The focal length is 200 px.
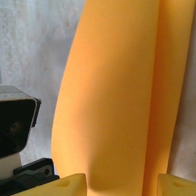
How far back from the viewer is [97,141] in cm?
10.1

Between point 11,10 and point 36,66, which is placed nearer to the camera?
point 36,66

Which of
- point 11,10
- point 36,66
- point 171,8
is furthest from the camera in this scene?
point 11,10

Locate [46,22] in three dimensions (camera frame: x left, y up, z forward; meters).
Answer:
(0.060, 0.088, 0.252)

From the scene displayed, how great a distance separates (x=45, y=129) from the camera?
0.305m

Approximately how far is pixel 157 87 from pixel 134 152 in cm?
3.4

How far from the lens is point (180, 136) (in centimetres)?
9.5

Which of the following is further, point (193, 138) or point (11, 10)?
point (11, 10)

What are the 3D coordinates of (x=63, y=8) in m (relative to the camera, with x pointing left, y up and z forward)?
(0.033, 0.086, 0.205)

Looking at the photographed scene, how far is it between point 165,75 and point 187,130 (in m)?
0.028

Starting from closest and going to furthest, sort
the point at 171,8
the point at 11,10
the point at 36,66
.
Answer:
1. the point at 171,8
2. the point at 36,66
3. the point at 11,10

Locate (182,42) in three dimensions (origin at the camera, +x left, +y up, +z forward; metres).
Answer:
(-0.037, 0.024, 0.087)

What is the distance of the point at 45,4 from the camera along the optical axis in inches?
9.78

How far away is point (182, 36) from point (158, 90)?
0.026 meters

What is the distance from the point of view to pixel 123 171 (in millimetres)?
97

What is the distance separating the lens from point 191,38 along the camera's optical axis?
0.086 meters

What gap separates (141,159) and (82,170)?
32 millimetres

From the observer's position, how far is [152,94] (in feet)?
0.321

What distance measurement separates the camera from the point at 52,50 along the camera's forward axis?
0.243 m

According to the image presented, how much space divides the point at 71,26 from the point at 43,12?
8.4 centimetres

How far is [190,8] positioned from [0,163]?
0.517 ft

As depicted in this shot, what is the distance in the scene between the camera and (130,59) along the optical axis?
0.310ft

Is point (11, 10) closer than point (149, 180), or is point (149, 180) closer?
point (149, 180)
